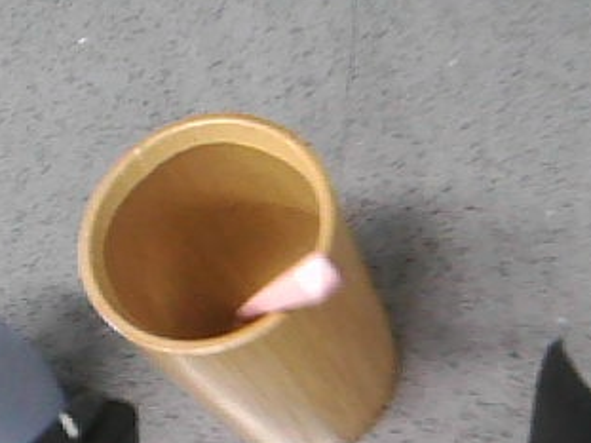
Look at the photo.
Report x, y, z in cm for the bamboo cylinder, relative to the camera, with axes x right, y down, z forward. (-3.2, 0.1, 33.6)
